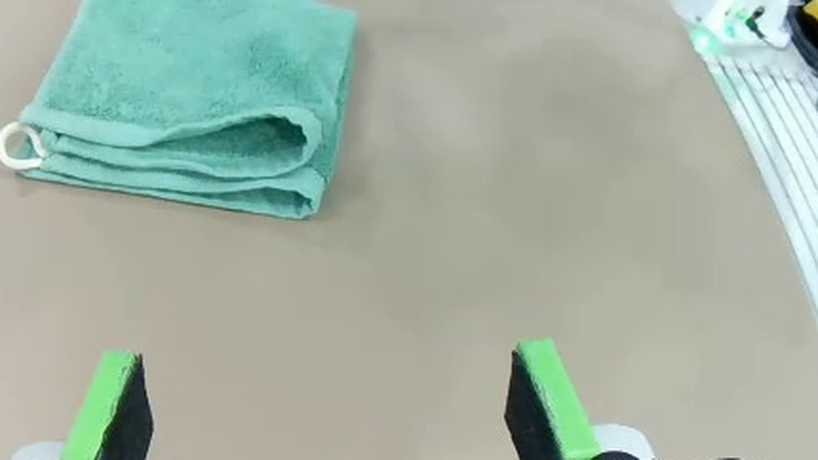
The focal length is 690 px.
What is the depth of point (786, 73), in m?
0.781
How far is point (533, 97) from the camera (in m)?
0.461
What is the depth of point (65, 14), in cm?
46.8
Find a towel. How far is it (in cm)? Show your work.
Location: (193, 90)
Edge pixels: (50, 69), (343, 115)
Size in the image = √((343 - 50)² + (115 - 69)²) = 297 px
Physical size ≈ 18.2 cm
Distance from the camera = focal length × physical size / size in the image = 690 × 18.2 / 297 = 42.3 cm
